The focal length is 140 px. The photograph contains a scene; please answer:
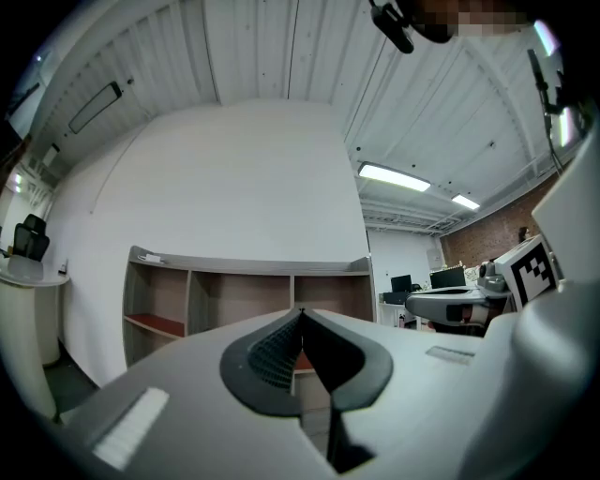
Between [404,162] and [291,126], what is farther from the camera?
[404,162]

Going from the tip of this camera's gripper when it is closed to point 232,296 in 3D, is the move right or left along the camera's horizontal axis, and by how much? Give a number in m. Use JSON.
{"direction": "left", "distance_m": 0.245}

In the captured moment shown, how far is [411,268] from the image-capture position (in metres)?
3.39

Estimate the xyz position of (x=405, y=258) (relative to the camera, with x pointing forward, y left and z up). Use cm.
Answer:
(347.8, -305.8, -54.1)

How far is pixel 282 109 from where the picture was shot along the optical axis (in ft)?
3.06

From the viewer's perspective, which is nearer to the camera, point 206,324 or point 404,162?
point 206,324

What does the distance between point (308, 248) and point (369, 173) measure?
144.0 centimetres

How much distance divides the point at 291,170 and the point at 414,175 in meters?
1.77

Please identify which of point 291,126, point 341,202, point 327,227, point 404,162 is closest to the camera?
point 327,227

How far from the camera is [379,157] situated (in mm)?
1709

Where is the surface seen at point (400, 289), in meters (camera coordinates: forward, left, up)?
(2.430, -2.077, -1.018)

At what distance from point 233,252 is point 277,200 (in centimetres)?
29.1

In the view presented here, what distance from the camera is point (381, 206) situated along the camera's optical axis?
2679 millimetres

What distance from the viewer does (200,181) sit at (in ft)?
1.98

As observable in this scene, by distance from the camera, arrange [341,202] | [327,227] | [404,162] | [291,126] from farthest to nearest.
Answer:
[404,162] > [291,126] > [341,202] > [327,227]

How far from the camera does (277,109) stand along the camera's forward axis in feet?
3.04

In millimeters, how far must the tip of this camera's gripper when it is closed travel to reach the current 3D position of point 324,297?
426

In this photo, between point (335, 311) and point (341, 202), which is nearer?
point (335, 311)

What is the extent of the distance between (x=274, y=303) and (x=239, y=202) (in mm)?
439

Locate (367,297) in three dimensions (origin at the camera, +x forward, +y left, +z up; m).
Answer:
(0.408, -0.221, -0.187)

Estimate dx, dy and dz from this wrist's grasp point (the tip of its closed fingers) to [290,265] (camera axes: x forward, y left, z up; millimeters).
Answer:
(403, 41, -44)

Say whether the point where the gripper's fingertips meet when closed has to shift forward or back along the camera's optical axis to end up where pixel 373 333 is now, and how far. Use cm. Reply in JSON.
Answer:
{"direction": "back", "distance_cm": 4.7}

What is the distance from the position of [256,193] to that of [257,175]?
11.2 centimetres

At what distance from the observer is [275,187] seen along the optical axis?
0.63 m

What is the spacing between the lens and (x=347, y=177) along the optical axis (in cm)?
71.2

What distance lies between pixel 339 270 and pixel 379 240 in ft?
12.03

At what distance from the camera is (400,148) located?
1501mm
